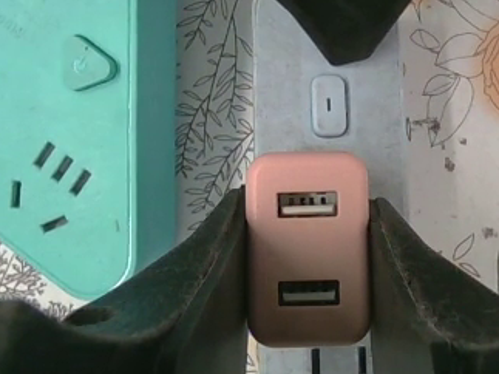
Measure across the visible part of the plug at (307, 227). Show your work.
Physical size ≈ 3.9 cm
Edge pixels: (306, 153), (309, 345)
Size in the image = sqrt((309 - 306)^2 + (345 - 153)^2) = 192 px
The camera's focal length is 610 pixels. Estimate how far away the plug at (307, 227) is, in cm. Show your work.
Depth = focal length * physical size / size in the image = 610 * 3.9 / 192 = 12.4 cm
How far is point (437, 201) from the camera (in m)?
0.202
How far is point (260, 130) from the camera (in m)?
0.172
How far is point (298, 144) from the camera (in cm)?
17.2
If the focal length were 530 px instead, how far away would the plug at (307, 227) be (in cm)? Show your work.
Depth = focal length * physical size / size in the image = 530 * 3.9 / 192 = 10.8 cm
